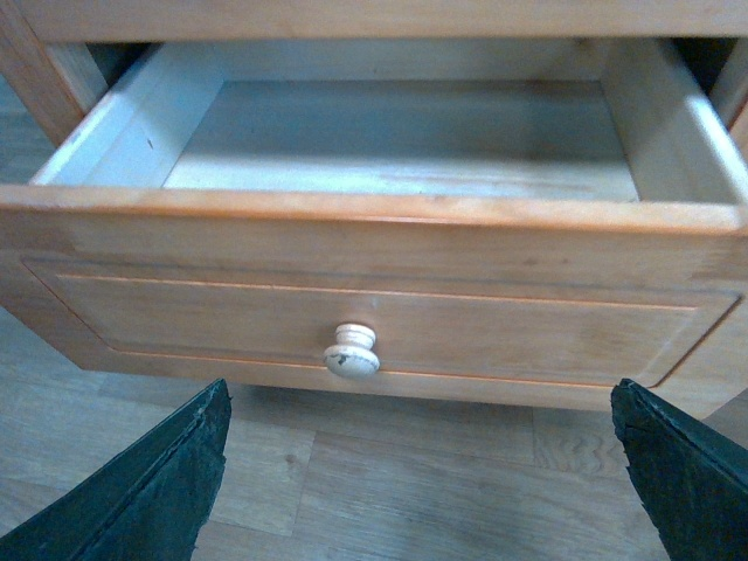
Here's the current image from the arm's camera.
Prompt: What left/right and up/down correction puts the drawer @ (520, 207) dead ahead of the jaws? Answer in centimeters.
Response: 4.0 centimeters right, 1.6 centimeters up

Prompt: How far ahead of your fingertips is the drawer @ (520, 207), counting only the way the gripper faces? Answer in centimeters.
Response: Roughly 7.0 centimeters

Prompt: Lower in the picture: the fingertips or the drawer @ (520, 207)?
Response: The fingertips

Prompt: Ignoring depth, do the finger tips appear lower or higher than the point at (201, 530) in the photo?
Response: Higher

